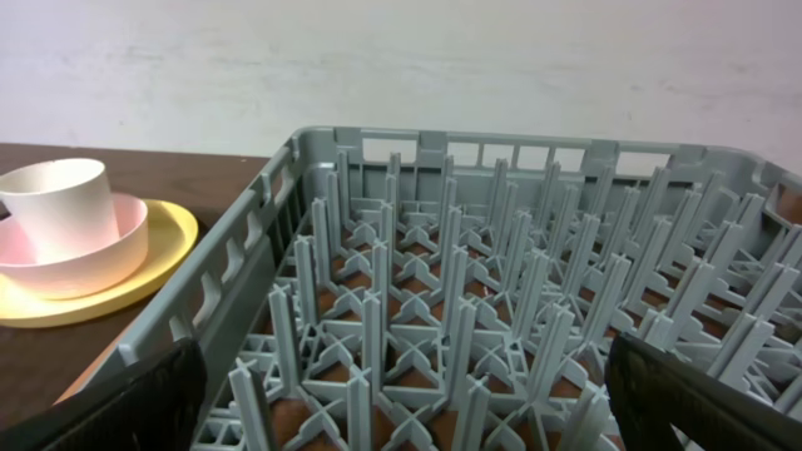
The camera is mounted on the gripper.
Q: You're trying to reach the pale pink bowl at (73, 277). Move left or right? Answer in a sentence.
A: In this image, the pale pink bowl at (73, 277) sits on the gripper's left.
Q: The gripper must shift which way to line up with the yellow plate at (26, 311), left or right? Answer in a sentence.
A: Compared with the jaws, the yellow plate at (26, 311) is off to the left.
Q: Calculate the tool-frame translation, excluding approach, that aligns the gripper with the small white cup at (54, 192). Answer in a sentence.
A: To center the small white cup at (54, 192) on the tool axis, the gripper moves 26.9 cm left and 3.7 cm down.
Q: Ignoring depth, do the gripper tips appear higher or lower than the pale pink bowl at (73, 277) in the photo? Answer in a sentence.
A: In the photo, the gripper tips appear lower than the pale pink bowl at (73, 277).
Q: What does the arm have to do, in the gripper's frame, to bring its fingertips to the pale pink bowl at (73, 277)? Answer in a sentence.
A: Measured from the fingertips in gripper coordinates, the pale pink bowl at (73, 277) lies 25.7 cm left, 9.9 cm down and 19.8 cm forward.
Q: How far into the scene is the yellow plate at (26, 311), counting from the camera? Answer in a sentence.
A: In this image, the depth of the yellow plate at (26, 311) is roughly 31.6 cm.
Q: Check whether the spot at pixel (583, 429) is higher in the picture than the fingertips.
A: No.
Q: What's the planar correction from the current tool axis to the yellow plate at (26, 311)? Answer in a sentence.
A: To line the gripper up with the yellow plate at (26, 311) in its own frame, it should move 29.2 cm left and 12.2 cm down.
